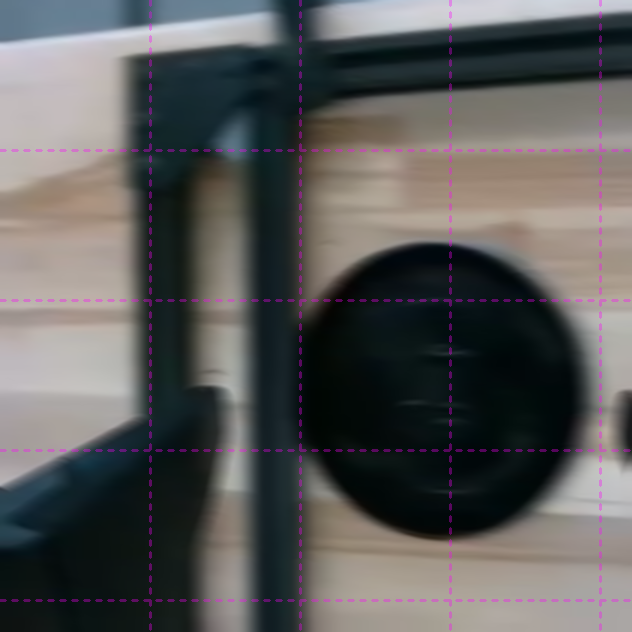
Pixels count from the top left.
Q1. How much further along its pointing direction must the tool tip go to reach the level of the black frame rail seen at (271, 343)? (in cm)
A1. 13.9

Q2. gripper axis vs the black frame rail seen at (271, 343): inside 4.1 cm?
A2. no

